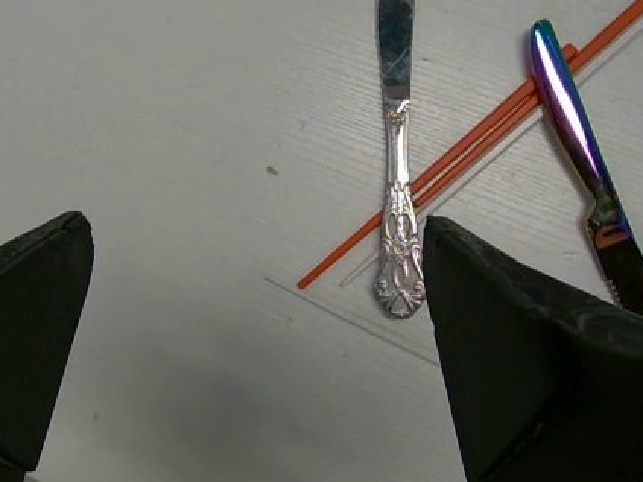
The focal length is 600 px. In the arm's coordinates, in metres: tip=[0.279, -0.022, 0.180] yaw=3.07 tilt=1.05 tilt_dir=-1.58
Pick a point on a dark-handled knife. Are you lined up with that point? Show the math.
Dark-handled knife: at (613, 239)
Spot straight below the gripper: (303, 244)
Error right in the picture ≈ 0.152 m
Error up in the picture ≈ 0.002 m
Picture right, in the arm's axes = (cos(yaw), sin(yaw)) = (cos(3.07), sin(3.07)) = (-0.997, 0.072)
Picture up, in the arm's axes = (-sin(yaw), cos(yaw)) = (-0.072, -0.997)
Move = error right * picture right + error up * picture up = 0.152 * (-0.997, 0.072) + 0.002 * (-0.072, -0.997) = (-0.152, 0.009) m
Target = tip + move = (0.279, -0.022) + (-0.152, 0.009) = (0.127, -0.013) m
Length of the move = sqrt((-0.152)^2 + 0.009^2) = 0.152 m
Lined up (within 0.02 m)? 0.152 >= 0.02, so no
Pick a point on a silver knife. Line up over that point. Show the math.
Silver knife: at (400, 291)
Spot straight below the gripper: (303, 244)
Error right in the picture ≈ 0.050 m
Error up in the picture ≈ -0.023 m
Picture right, in the arm's axes = (cos(yaw), sin(yaw)) = (cos(3.07), sin(3.07)) = (-0.997, 0.072)
Picture up, in the arm's axes = (-sin(yaw), cos(yaw)) = (-0.072, -0.997)
Move = error right * picture right + error up * picture up = 0.050 * (-0.997, 0.072) + (-0.023) * (-0.072, -0.997) = (-0.048, 0.027) m
Target = tip + move = (0.279, -0.022) + (-0.048, 0.027) = (0.231, 0.005) m
Length of the move = sqrt((-0.048)^2 + 0.027^2) = 0.055 m
Lined up before moving (within 0.02 m)? 0.055 >= 0.02, so no
